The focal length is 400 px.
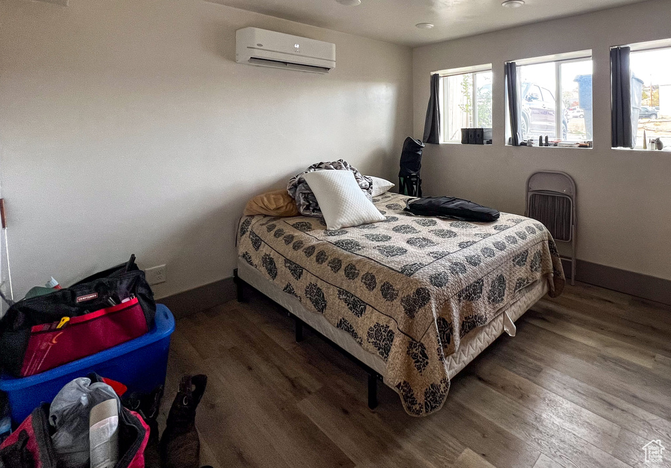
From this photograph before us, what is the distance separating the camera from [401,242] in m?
2.34

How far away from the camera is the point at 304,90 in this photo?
3.38 meters

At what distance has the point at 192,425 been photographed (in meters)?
1.70

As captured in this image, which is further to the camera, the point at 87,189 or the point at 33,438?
the point at 87,189

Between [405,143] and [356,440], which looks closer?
[356,440]

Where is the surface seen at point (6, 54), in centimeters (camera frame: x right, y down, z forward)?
(-172, -94, 208)

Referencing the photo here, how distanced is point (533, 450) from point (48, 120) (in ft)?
9.67

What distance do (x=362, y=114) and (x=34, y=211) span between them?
276cm

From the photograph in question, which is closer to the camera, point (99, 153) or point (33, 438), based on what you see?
point (33, 438)

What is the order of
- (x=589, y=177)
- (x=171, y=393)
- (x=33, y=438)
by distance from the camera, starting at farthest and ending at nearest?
(x=589, y=177) → (x=171, y=393) → (x=33, y=438)

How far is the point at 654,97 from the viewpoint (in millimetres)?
2986

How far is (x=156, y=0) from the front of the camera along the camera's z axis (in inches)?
99.2

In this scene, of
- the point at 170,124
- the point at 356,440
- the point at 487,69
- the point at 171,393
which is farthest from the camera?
the point at 487,69

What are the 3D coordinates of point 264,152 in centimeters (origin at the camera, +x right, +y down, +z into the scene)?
(-58, -66, 322)

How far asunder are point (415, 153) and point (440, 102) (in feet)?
2.65

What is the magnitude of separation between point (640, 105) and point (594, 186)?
67 cm

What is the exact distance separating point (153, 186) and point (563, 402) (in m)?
2.71

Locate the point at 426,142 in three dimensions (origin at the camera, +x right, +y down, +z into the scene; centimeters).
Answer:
(97, -98, 426)

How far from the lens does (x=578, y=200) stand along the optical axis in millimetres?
3320

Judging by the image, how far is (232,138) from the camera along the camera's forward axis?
3020 millimetres

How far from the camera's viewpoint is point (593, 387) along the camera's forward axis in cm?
205

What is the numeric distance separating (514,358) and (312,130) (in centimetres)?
237

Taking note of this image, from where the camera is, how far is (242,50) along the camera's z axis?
2859mm
